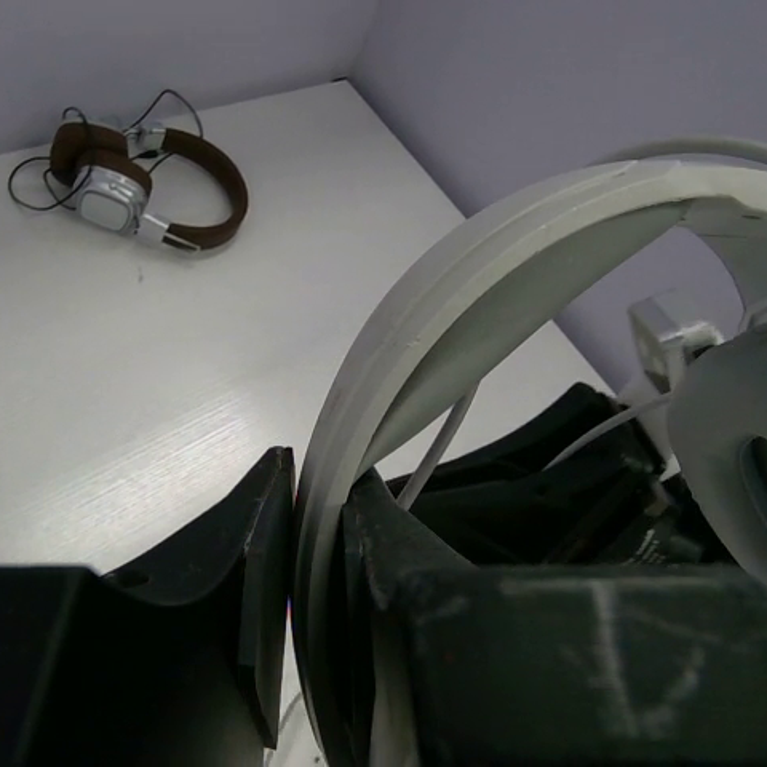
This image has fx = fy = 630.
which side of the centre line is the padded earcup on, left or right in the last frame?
right
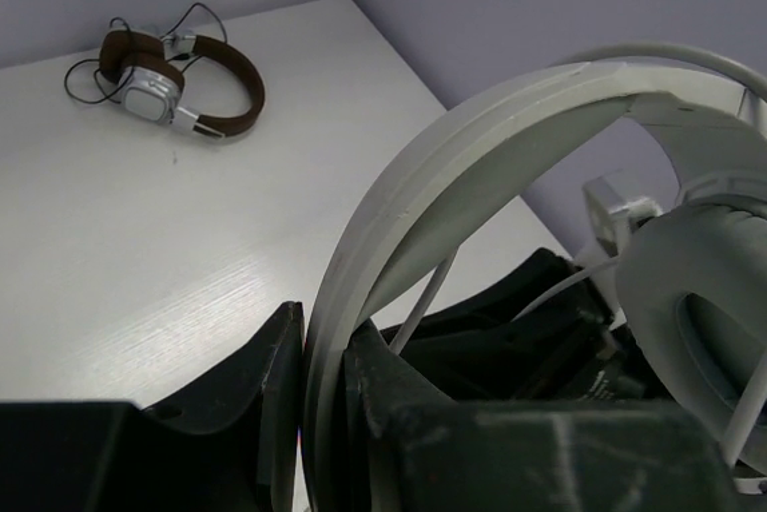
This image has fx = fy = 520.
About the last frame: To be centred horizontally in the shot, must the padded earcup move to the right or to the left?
left
